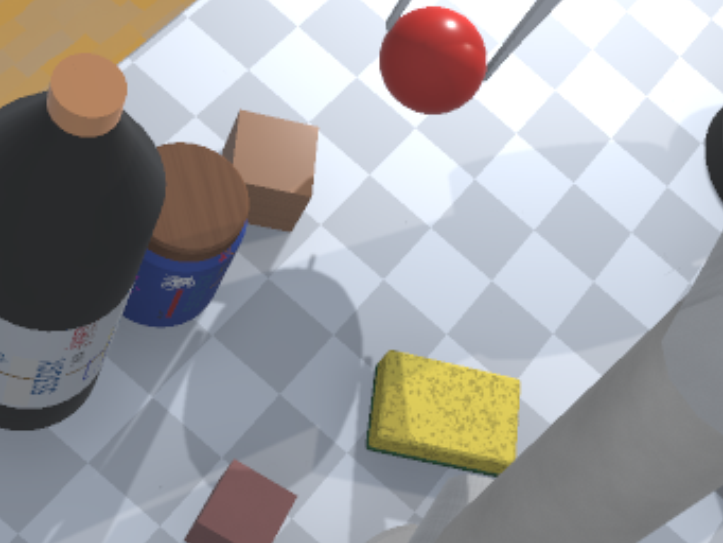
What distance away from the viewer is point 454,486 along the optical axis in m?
0.740

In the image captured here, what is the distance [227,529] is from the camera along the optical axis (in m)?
0.777

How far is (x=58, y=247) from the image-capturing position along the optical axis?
60.1 centimetres

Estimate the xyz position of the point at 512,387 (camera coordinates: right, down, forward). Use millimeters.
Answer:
(97, 74, 882)

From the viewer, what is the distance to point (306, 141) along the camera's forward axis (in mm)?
885

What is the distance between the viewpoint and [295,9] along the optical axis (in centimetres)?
99.0

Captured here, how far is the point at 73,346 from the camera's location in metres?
0.702

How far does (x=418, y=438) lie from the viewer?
33.41 inches

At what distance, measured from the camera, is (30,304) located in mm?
647

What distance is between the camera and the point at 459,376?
874mm
